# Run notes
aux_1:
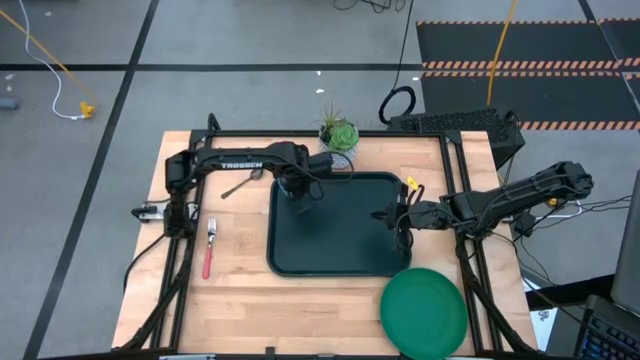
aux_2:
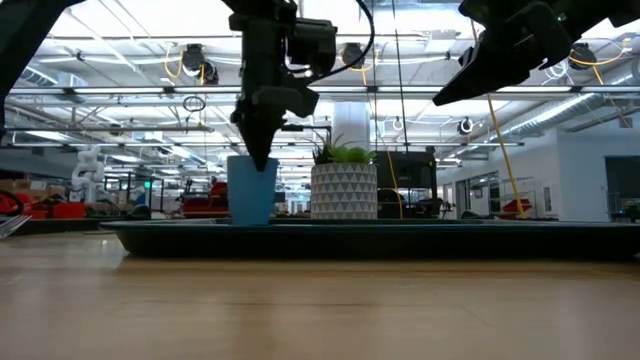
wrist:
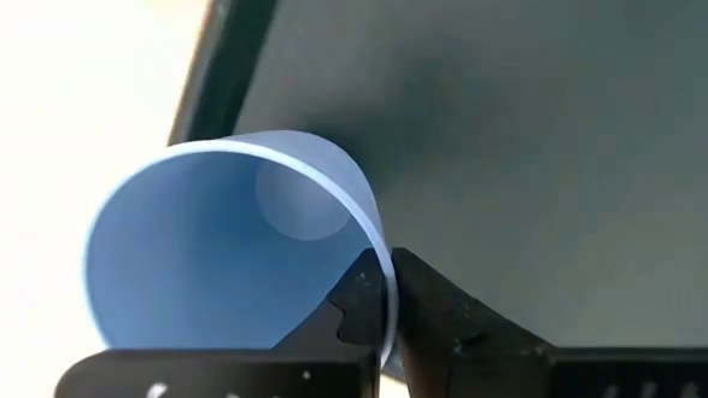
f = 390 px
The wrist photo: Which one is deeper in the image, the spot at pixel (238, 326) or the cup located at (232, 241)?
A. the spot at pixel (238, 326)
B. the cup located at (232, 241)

B. the cup located at (232, 241)

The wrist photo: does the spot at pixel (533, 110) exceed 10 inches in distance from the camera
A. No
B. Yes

A. No

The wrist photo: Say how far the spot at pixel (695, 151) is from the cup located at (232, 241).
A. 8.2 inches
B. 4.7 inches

A. 8.2 inches

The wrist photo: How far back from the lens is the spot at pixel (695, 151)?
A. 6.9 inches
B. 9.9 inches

A. 6.9 inches

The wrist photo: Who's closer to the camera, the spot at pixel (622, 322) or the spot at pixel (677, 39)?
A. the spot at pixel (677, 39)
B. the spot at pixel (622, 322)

A. the spot at pixel (677, 39)

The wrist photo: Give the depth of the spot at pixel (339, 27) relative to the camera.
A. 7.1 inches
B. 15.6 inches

A. 7.1 inches

